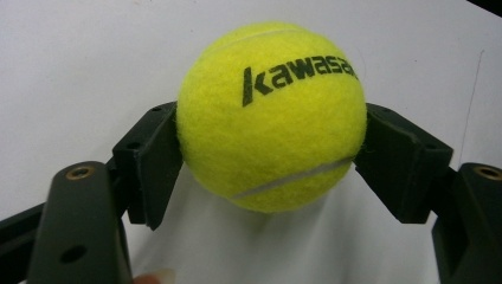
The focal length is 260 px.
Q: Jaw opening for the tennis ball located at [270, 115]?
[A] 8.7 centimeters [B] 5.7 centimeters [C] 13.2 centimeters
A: B
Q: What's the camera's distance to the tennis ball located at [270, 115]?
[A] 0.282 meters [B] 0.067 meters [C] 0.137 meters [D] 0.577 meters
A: B
